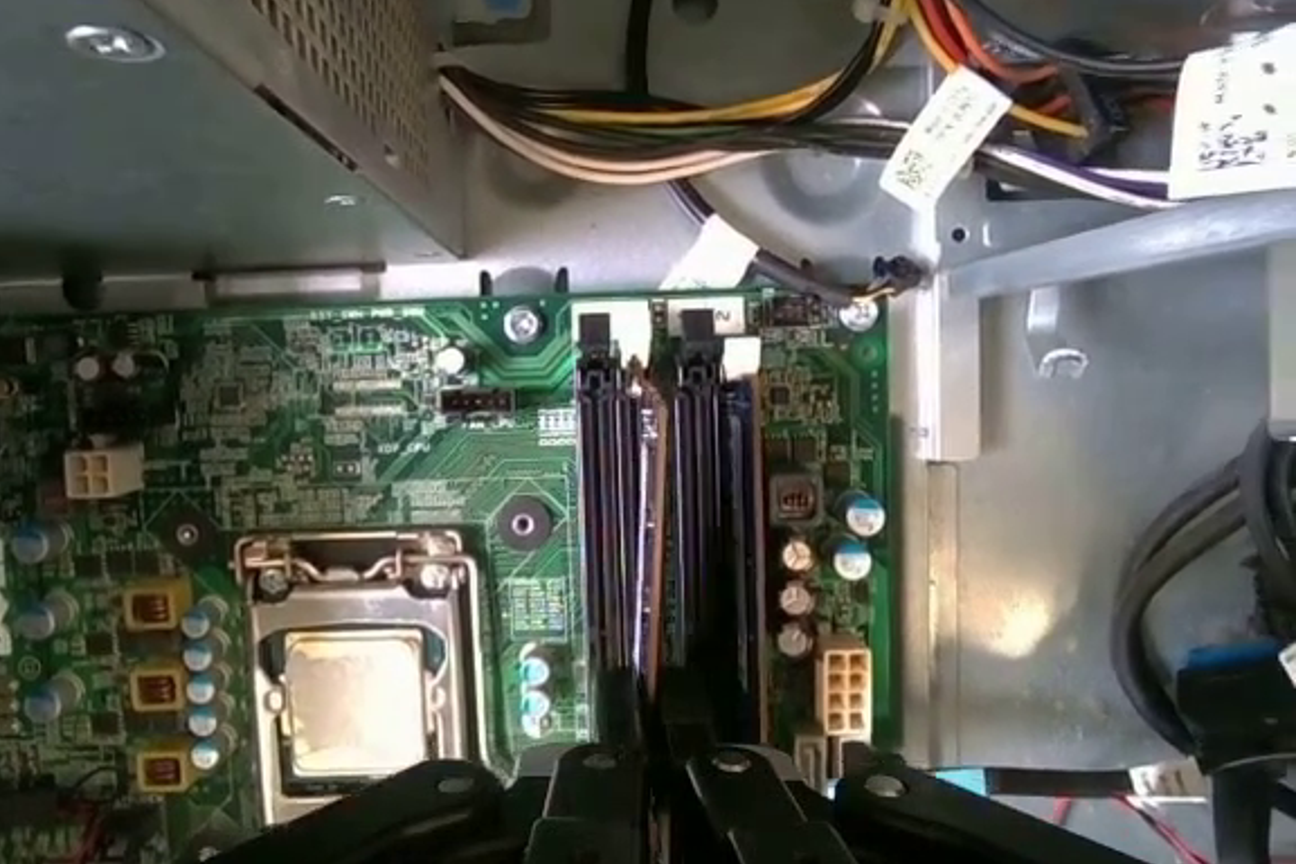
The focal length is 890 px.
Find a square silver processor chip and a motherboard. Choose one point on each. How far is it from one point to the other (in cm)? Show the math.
Square silver processor chip: pixel (354, 678), depth ≈ 19.4 cm
Motherboard: pixel (203, 570), depth ≈ 19.7 cm
Difference across the image ≈ 4.2 cm
Depth difference = 19.7 - 19.4 = 0.3 cm
Straight-line distance = √(difference across the image² + depth difference²) = √(4.2² + 0.3²) = 4.2 cm
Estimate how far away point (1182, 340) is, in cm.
20.7
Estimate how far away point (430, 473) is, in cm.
19.5
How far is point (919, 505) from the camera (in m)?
0.205
